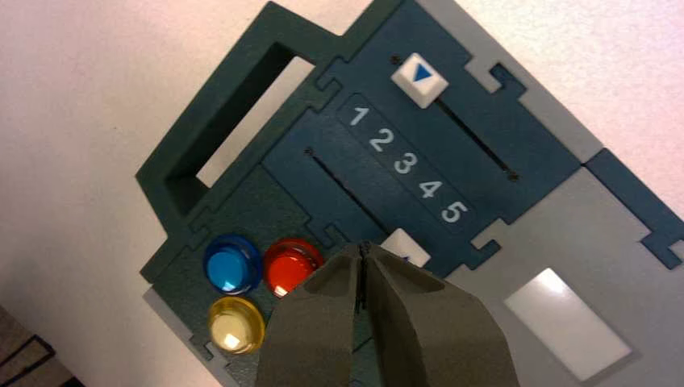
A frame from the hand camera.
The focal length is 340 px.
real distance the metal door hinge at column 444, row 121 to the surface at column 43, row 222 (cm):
not found
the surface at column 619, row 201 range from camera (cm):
13.6
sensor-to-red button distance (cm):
16.1
